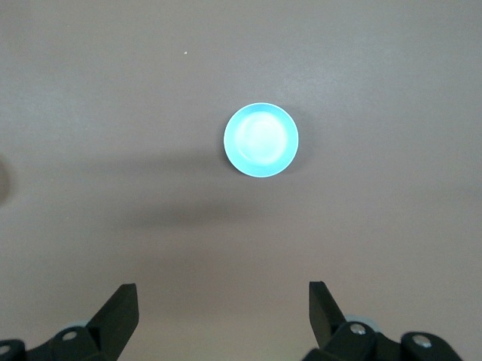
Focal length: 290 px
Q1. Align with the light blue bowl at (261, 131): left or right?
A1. Right, no doubt.

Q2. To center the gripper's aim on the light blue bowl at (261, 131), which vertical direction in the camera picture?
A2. Move the hand up.

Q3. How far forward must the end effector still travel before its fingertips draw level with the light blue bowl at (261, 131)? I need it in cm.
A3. Approx. 35.0 cm.

